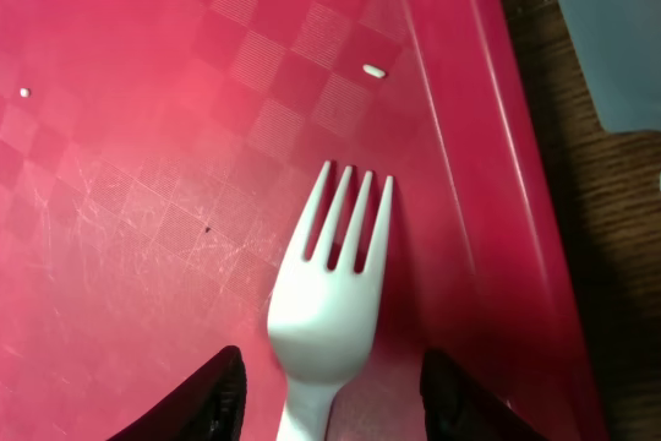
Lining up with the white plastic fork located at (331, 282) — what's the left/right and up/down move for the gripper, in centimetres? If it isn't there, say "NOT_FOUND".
0.0 to the left, 2.0 up
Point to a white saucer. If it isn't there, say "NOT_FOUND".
NOT_FOUND
